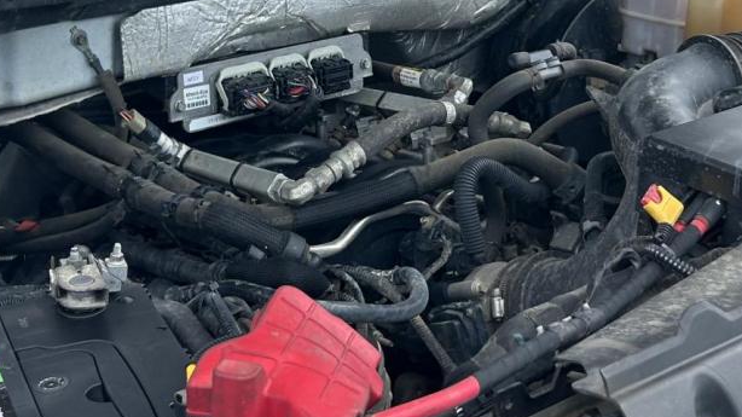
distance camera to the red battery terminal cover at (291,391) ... 1131 millimeters
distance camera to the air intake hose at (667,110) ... 1518 millimeters
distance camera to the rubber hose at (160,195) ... 1537 millimeters
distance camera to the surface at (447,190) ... 1662 millimeters
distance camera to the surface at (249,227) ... 1511 millimeters
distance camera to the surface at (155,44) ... 1601 millimeters
